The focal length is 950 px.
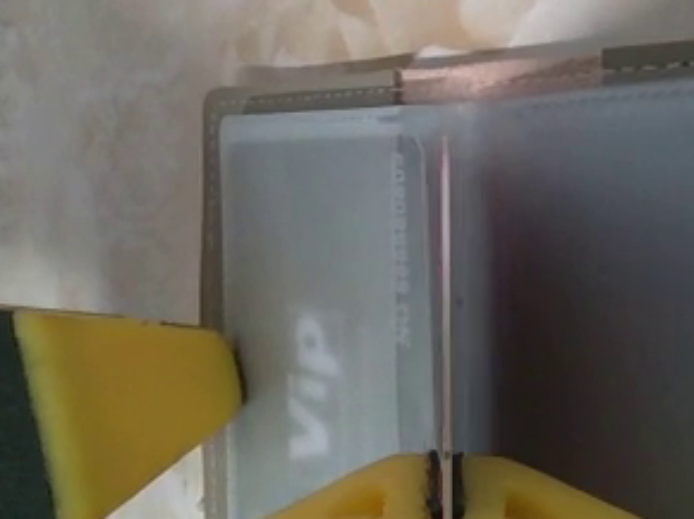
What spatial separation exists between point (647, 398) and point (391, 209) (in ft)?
0.176

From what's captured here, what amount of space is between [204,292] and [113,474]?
59 mm

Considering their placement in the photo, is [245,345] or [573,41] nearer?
[573,41]

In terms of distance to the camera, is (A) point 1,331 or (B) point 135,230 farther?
(B) point 135,230

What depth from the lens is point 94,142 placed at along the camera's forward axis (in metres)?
0.266

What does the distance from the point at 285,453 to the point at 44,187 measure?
0.169 metres

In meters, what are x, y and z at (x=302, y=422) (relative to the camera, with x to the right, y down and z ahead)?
(-0.007, 0.027, 0.166)

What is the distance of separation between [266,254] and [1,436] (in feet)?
0.168

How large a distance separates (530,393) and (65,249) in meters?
0.199

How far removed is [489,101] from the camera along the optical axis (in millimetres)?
130

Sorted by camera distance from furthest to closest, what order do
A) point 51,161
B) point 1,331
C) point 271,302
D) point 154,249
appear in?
1. point 51,161
2. point 154,249
3. point 271,302
4. point 1,331

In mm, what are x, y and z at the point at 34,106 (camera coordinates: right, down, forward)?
(-100, -50, 311)

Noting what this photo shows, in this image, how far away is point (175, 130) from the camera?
8.70 inches

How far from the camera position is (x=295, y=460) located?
0.169 metres

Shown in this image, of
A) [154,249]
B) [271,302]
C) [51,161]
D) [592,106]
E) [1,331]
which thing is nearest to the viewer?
[592,106]

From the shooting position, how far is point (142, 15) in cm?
23.3

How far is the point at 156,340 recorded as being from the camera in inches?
6.41

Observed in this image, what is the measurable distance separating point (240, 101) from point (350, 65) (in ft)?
0.128

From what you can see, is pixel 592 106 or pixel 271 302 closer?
pixel 592 106

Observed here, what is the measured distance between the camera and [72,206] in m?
0.284

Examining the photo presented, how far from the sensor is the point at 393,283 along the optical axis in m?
0.147

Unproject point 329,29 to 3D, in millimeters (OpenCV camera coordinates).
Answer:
(-3, -41, 165)

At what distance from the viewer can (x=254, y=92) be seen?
18.8 centimetres
